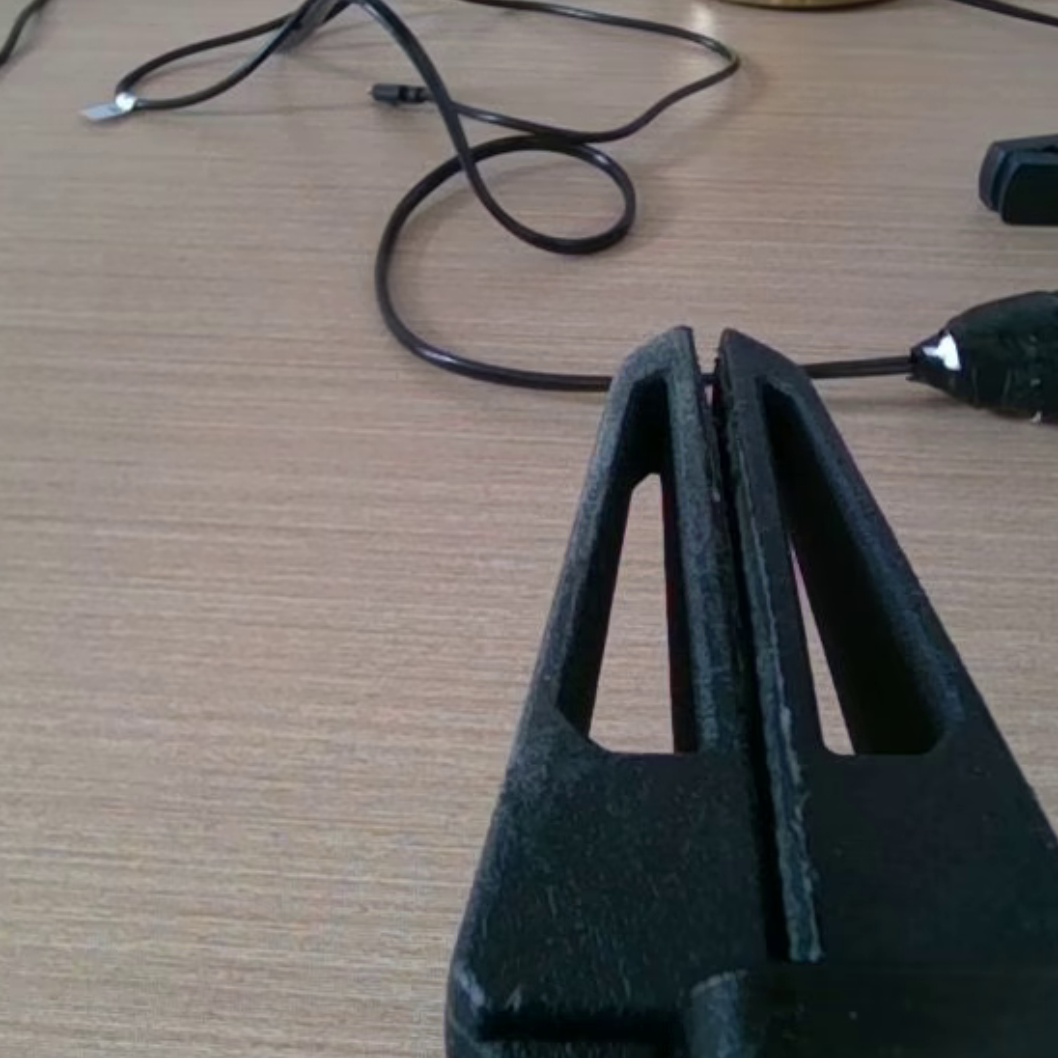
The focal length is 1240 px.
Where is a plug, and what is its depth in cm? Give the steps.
Pixel: (1022, 354)
Endpoints: (1013, 296), (1044, 420)
Apparent size = sqrt((1044 - 1013)^2 + (420 - 296)^2) = 128 px
Actual size: about 3.1 cm
Depth = focal length * actual size / apparent size = 1240 * 3.1 / 128 = 30.0 cm
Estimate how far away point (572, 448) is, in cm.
29.2
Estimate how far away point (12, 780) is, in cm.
22.2
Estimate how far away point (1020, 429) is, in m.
0.30
